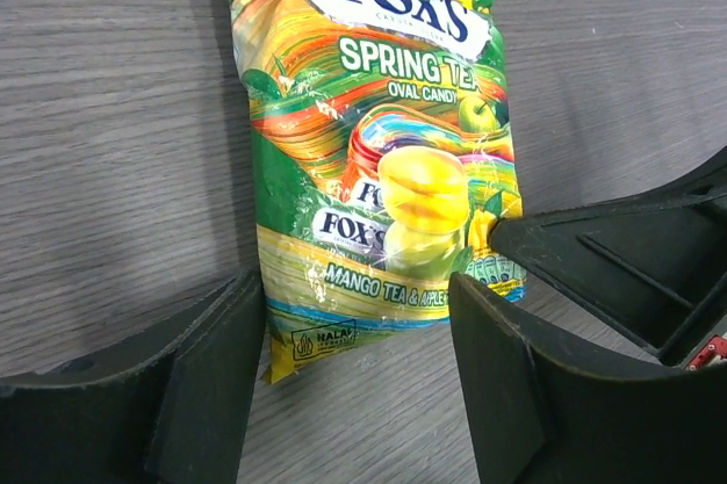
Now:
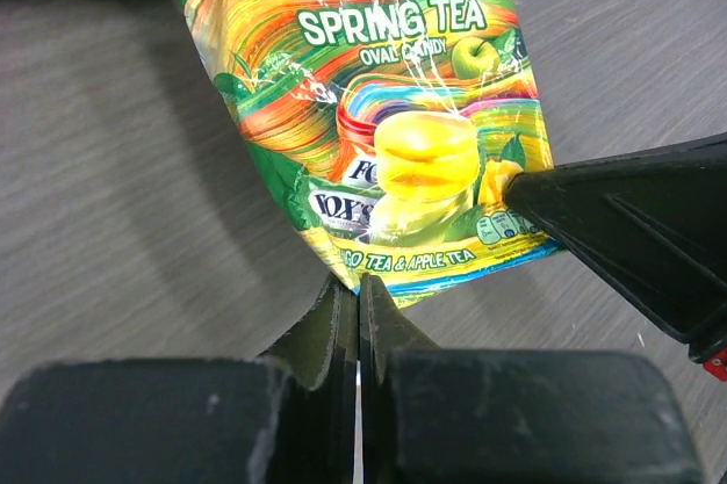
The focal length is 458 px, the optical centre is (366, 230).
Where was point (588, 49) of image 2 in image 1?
[685, 55]
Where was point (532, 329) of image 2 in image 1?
hidden
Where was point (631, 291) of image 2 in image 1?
moved
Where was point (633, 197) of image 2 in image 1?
moved
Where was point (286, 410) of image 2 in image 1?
on the gripper
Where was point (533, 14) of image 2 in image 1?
[655, 7]
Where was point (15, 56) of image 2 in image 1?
out of view
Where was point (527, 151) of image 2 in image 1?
moved
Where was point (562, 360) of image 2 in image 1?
on the gripper
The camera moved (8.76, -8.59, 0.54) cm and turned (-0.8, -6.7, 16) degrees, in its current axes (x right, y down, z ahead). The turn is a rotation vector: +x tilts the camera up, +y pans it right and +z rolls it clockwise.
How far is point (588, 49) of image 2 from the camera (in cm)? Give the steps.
Match in image 1: (685, 55)
Lens distortion: small
With the camera's turn undone = (685, 55) rotated by (0.8, 6.7, -16) degrees = (704, -65)
Disparity in x = 704 − 588 = 116 px
Pixels from centre = 704 − 366 = 338 px
Depth = (focal length × move right − pixels from centre × move ahead) ÷ disparity = (458 × 8.76 − 338 × 0.54) ÷ 116 = (4012.08 − 182.52) ÷ 116 = 3829.56 ÷ 116 = 33.0 cm
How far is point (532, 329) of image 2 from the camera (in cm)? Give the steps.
Match in image 1: hidden, so can't triangulate
Depth by eye ≈ 24.7 cm
